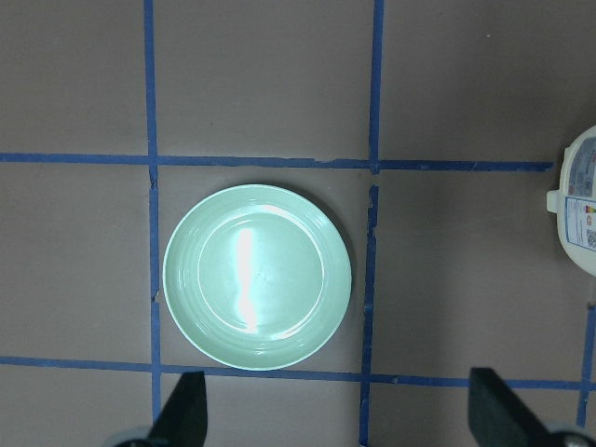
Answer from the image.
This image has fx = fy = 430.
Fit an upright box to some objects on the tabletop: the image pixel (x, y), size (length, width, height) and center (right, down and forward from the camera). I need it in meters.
1. light green plate: [256, 277], [0.200, 0.200, 0.017], [-0.046, 0.060, 0.480] m

